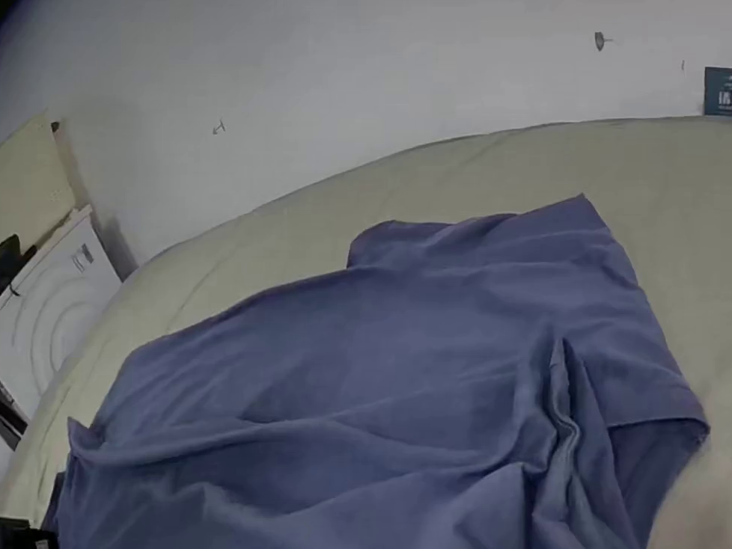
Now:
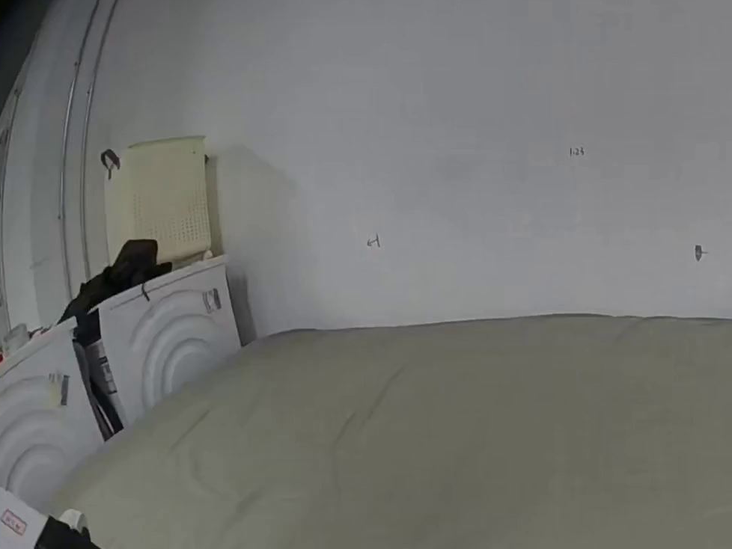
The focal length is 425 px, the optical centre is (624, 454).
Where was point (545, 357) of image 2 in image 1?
[362, 204]
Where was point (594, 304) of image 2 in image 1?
[471, 124]
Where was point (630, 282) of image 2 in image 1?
[513, 90]
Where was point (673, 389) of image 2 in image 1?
[497, 212]
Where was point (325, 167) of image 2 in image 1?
[160, 74]
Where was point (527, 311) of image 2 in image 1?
[392, 150]
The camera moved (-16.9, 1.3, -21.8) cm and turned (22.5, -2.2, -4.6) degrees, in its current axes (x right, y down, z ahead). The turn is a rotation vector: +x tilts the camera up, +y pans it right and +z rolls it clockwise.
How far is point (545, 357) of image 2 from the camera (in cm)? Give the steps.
In image 1: (362, 204)
Lens distortion: too large to triangulate
Estimated depth: about 77.8 cm
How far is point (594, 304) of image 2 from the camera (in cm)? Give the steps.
In image 1: (471, 124)
Lens distortion: too large to triangulate
Estimated depth: about 115.8 cm
